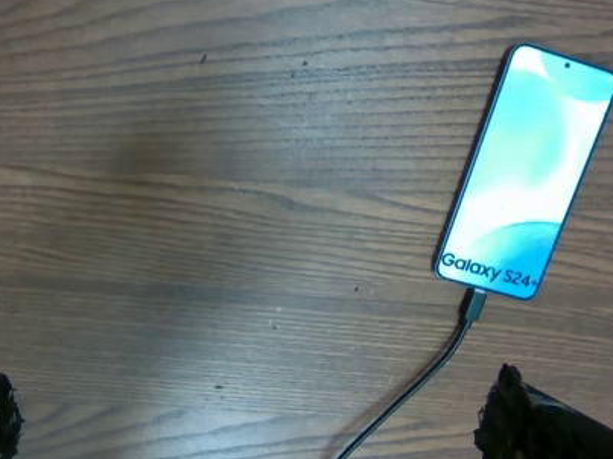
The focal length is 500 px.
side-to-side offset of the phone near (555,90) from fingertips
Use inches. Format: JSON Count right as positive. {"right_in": 7.4}
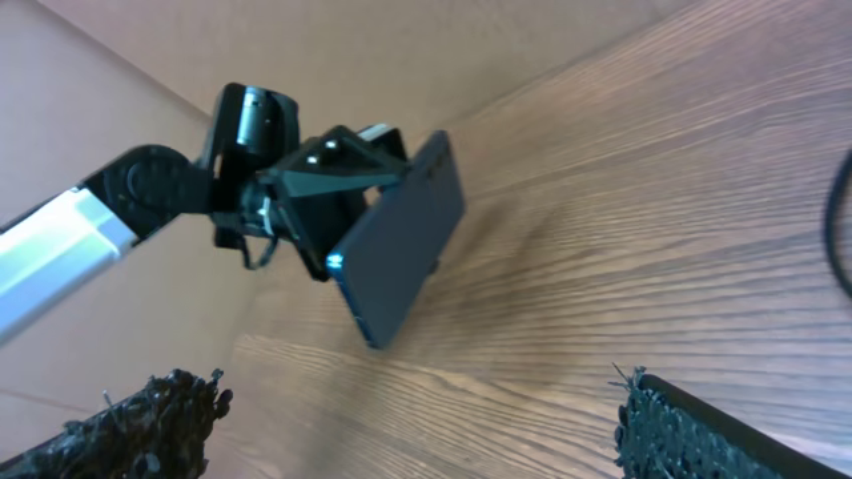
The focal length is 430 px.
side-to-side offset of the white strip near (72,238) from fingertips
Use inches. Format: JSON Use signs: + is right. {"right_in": -9.5}
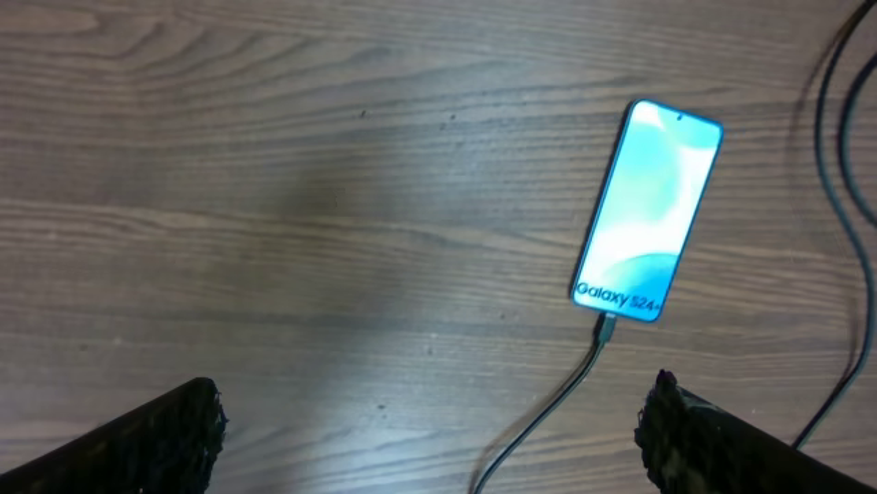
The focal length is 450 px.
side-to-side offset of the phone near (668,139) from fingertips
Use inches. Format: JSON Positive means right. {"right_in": 6.6}
